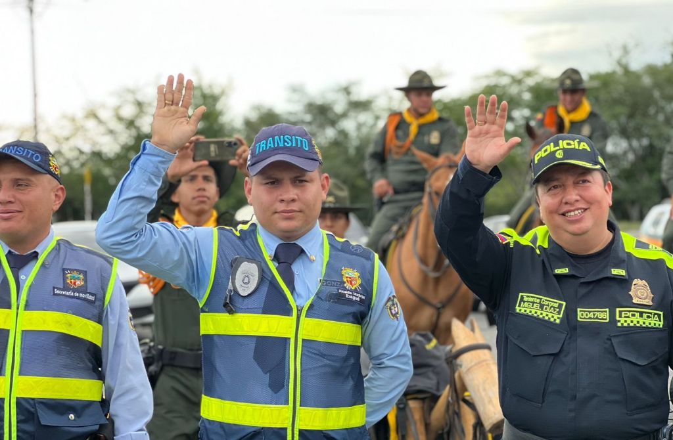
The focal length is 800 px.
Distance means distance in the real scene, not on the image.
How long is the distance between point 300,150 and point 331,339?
76cm

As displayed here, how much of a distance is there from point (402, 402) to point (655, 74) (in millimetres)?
55610

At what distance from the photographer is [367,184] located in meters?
54.1

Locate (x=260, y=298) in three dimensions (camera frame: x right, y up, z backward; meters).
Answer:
(-0.29, -0.30, -3.08)

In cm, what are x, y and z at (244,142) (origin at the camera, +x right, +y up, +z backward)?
(-58, 49, -506)

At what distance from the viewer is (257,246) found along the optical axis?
3227 millimetres

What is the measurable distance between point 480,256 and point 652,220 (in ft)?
53.9

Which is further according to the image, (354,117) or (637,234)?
(354,117)

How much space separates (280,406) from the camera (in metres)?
2.98

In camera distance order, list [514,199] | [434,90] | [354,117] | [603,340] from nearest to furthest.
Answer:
[603,340]
[434,90]
[514,199]
[354,117]

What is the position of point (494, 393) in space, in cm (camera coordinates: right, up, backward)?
(91, -100, -462)

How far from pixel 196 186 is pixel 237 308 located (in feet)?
7.04

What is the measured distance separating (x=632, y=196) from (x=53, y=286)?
5631 centimetres

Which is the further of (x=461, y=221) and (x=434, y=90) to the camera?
(x=434, y=90)

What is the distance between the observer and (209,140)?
16.2 ft

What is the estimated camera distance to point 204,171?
5133mm

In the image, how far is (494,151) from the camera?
119 inches

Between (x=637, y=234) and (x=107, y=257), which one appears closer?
(x=107, y=257)

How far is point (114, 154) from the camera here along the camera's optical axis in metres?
34.3

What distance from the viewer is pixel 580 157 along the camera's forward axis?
10.2 feet

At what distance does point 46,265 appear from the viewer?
337 cm

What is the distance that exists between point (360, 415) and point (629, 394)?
102 centimetres

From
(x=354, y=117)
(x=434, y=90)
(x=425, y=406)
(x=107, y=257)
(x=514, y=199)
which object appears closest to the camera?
(x=107, y=257)
